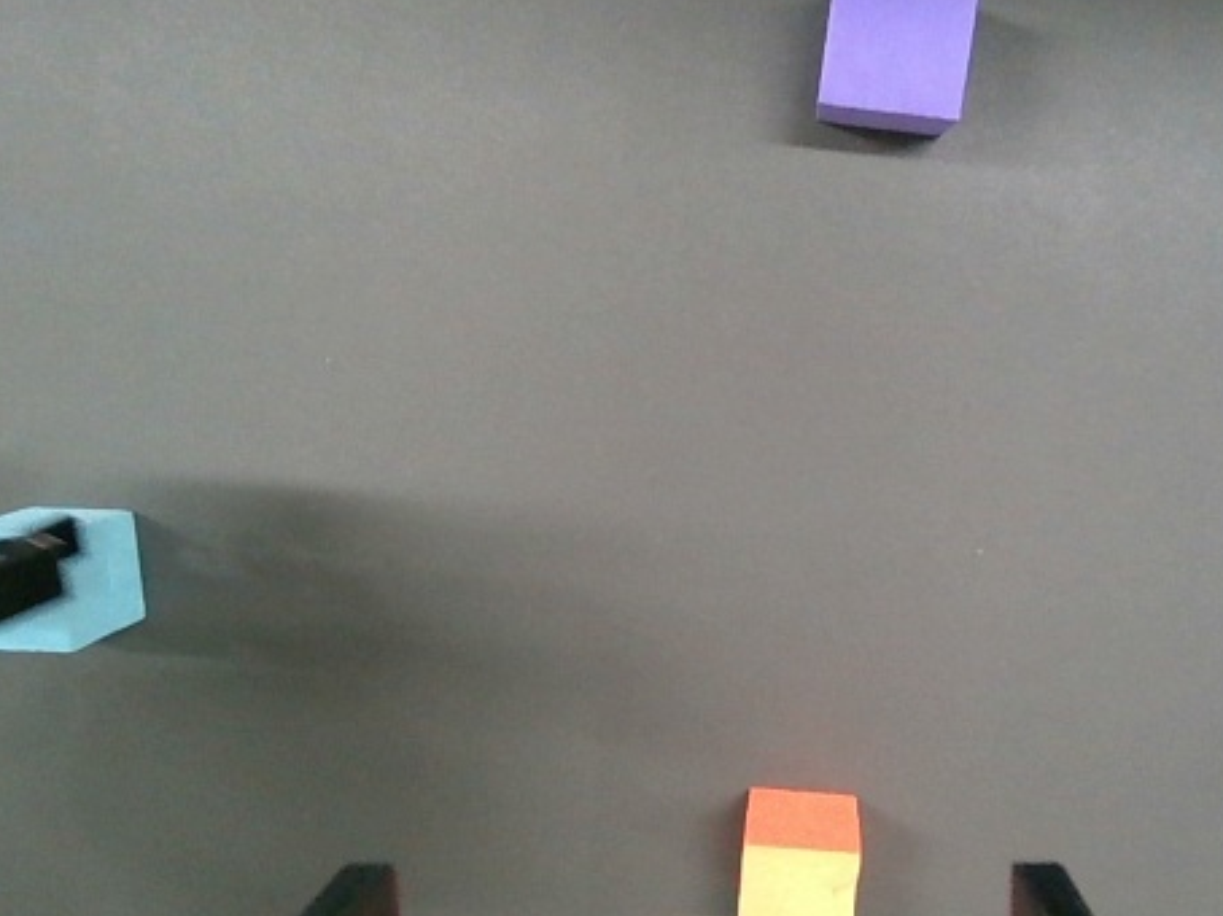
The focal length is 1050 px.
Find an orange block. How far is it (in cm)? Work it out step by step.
Position in the image: (801, 871)
Edge pixels: (738, 867), (859, 878)
Size in pixels = √((859 − 738)² + (878 − 867)²) = 121 px
Real size ≈ 6.2 cm
Depth = focal length × real size ÷ size in pixels = 1050 × 6.2 ÷ 121 = 53.8 cm
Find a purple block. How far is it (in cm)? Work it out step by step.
Position in the image: (903, 41)
Edge pixels: (826, 36), (970, 55)
Size in pixels = √((970 − 826)² + (55 − 36)²) = 145 px
Real size ≈ 6.2 cm
Depth = focal length × real size ÷ size in pixels = 1050 × 6.2 ÷ 145 = 44.9 cm
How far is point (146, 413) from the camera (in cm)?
55.1
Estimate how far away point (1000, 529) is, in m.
0.545
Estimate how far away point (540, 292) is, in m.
0.527
